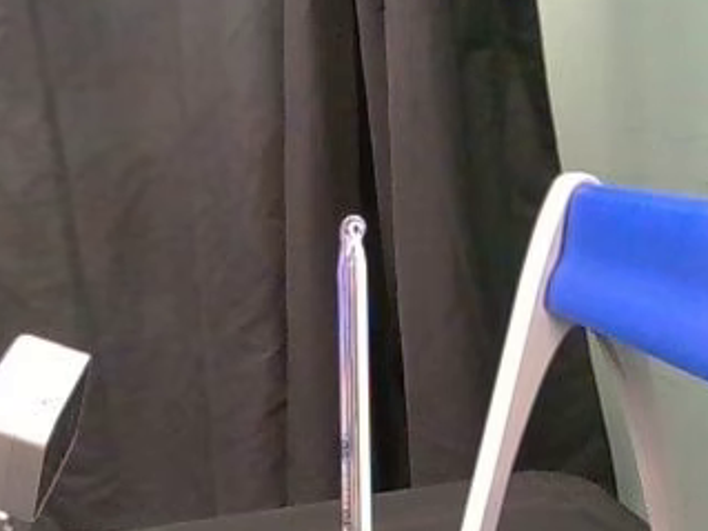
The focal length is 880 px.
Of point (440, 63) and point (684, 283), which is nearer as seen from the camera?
point (684, 283)

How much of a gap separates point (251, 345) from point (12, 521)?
0.88m

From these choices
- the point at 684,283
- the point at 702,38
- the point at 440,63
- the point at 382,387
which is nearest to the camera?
the point at 684,283

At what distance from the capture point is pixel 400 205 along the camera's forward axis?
0.92 metres

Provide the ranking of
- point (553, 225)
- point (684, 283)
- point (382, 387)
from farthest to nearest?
1. point (382, 387)
2. point (553, 225)
3. point (684, 283)

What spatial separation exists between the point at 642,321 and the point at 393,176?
0.55 m

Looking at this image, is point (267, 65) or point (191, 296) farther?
point (191, 296)

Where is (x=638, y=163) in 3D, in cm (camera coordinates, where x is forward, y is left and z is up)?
(113.2, -35.8, 12.8)

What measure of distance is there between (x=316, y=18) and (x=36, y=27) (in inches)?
16.90

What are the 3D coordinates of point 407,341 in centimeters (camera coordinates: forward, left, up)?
(93.7, -5.6, -8.1)

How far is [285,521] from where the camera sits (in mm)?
699

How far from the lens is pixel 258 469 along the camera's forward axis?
3.790 ft

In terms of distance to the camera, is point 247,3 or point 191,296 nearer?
point 247,3

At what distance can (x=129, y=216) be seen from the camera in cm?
120.7

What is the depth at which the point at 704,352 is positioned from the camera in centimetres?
35.5

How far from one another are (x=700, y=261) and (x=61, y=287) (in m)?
1.04

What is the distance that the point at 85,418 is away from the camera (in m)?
1.26

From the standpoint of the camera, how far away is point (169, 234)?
120.2 cm

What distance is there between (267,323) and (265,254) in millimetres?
89

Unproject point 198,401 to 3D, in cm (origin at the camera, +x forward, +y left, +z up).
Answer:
(122.9, 22.2, -19.3)

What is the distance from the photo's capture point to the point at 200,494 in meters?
1.25

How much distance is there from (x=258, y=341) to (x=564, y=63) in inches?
23.36

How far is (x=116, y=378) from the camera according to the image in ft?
4.09
